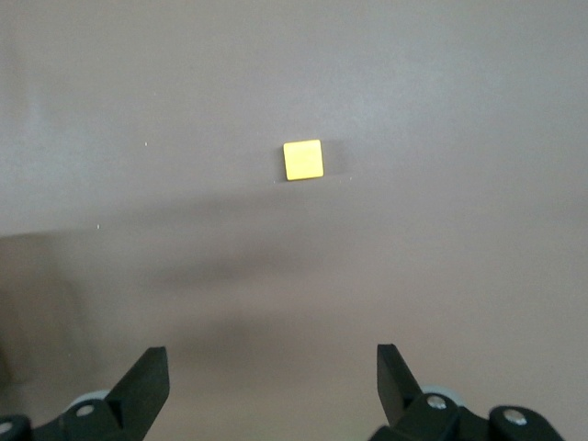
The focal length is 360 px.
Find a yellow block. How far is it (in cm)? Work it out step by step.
Pixel: (303, 155)
Edges: (301, 142), (305, 178)
Size in the image = √((305 − 301)² + (178 − 142)²) = 36 px
Physical size ≈ 5.0 cm
Depth = focal length × physical size / size in the image = 360 × 5.0 / 36 = 50.0 cm
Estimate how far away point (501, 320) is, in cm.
56.7
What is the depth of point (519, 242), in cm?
54.1
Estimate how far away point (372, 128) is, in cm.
51.3
